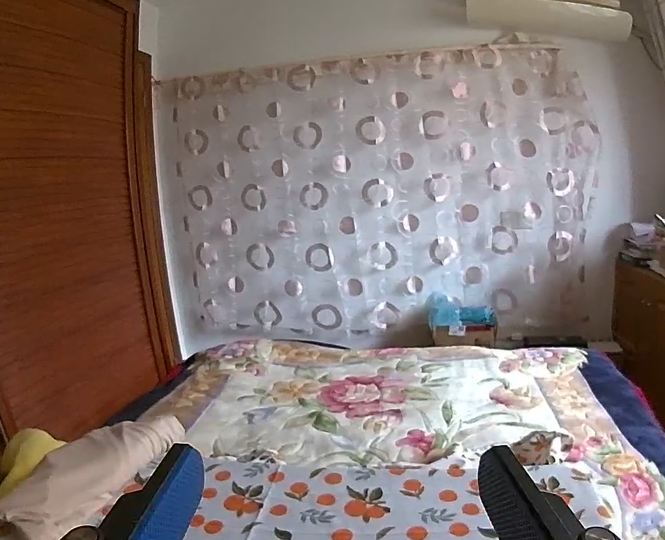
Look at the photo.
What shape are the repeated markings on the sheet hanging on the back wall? Round, as rings and discs
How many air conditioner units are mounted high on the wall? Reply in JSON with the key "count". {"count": 1}
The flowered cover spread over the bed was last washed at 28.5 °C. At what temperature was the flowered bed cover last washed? The flowered bed cover was last washed at 28.5 °C.
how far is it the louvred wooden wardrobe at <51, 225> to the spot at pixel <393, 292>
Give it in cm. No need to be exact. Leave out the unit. 155
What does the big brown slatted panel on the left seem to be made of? It seems to be made of wood.
